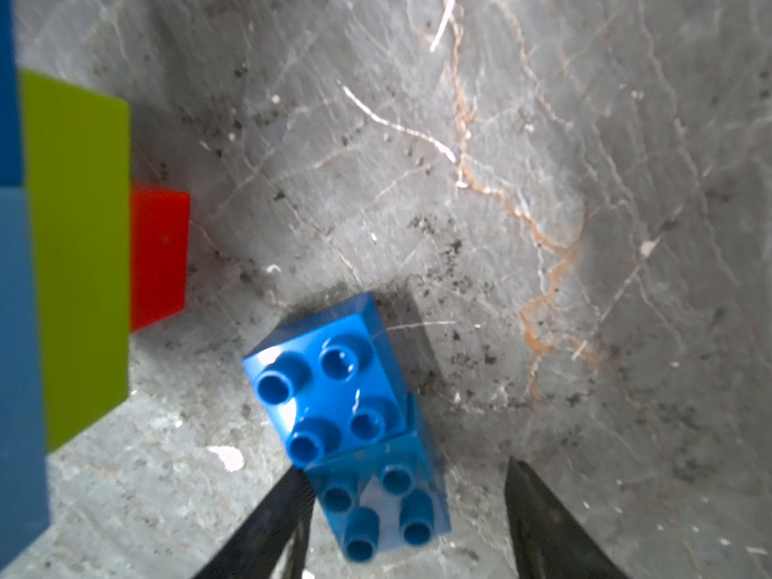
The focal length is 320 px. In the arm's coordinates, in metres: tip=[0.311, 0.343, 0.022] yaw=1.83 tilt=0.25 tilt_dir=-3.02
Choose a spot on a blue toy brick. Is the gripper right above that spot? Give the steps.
Blue toy brick: pixel (323, 370)
Spot straight below the gripper: (417, 475)
Offset right in the picture ≈ -0.022 m
Offset up in the picture ≈ 0.037 m
Picture right, in the arm's axes = (cos(yaw), sin(yaw)) = (cos(1.83), sin(1.83)) = (-0.256, 0.967)
Picture up, in the arm's axes = (-sin(yaw), cos(yaw)) = (-0.967, -0.256)
Move = offset right × picture right + offset up × picture up = -0.022 × (-0.256, 0.967) + 0.037 × (-0.967, -0.256) = (-0.030, -0.031) m
Target = tip + move = (0.311, 0.343) + (-0.030, -0.031) = (0.281, 0.312) m
Distance to move = √((-0.030)² + (-0.031)²) = 0.043 m
Lined up (within 0.02 m)? 0.043 ≥ 0.02, so no
